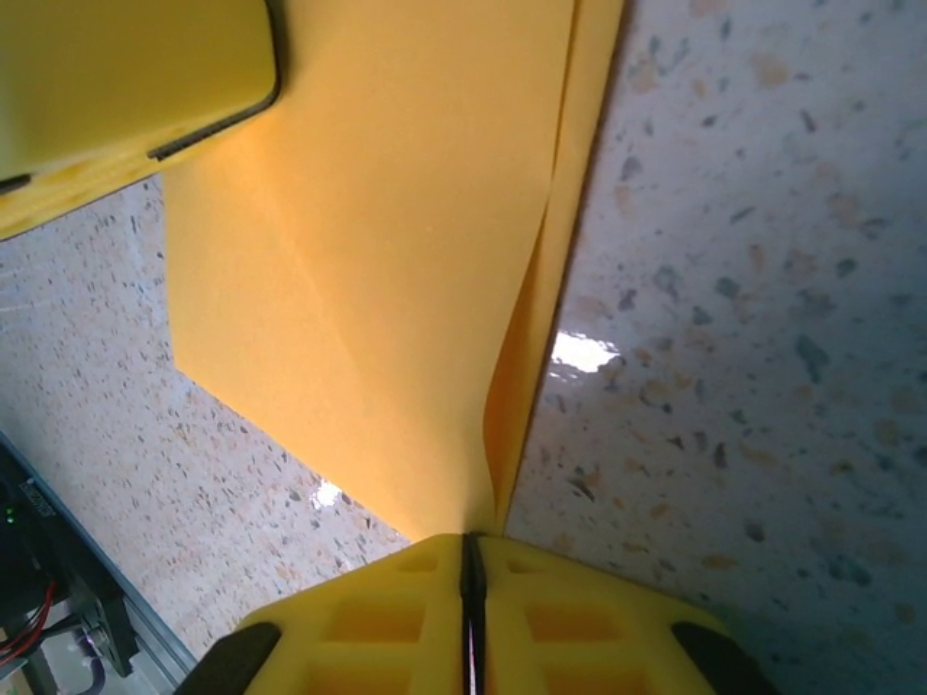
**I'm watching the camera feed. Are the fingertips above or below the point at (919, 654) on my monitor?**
above

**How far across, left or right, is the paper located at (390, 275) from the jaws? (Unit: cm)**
left 1.3 cm

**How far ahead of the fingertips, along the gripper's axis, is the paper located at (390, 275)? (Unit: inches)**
0.5 in

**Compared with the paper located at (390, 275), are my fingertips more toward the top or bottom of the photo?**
bottom

